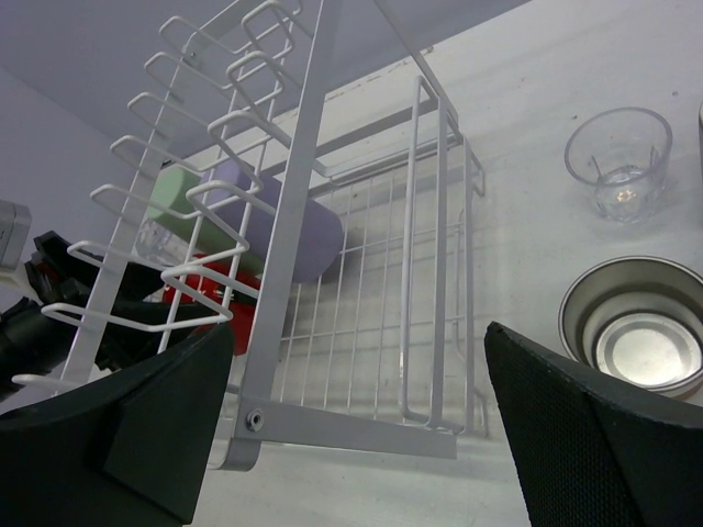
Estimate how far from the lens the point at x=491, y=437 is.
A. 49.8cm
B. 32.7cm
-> B. 32.7cm
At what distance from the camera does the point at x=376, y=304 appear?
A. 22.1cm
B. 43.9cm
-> B. 43.9cm
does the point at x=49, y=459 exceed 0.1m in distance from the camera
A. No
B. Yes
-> A. No
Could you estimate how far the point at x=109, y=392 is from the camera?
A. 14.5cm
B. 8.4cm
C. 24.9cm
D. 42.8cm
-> B. 8.4cm
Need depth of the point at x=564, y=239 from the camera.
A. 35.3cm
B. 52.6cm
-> A. 35.3cm
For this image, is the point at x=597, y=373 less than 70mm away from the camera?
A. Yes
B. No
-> B. No
